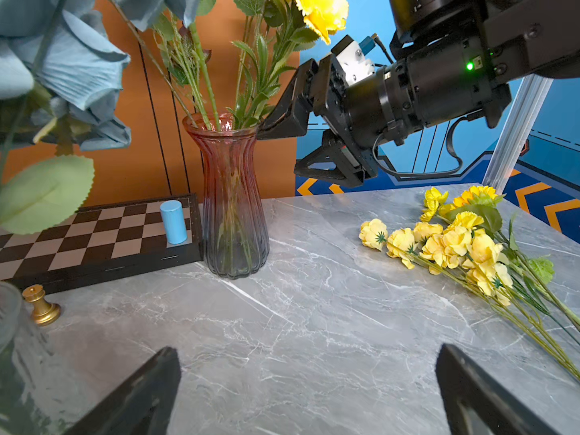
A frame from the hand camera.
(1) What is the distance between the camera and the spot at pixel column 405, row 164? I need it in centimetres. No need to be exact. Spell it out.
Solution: Sixty-eight centimetres
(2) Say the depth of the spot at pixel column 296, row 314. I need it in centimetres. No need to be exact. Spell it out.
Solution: Thirty-seven centimetres
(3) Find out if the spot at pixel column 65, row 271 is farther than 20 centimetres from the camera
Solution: Yes
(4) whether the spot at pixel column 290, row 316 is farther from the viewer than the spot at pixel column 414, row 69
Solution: Yes
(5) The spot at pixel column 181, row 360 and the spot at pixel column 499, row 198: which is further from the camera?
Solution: The spot at pixel column 499, row 198
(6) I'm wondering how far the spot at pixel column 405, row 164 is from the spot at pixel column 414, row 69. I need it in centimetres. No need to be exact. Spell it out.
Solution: Fifty-three centimetres
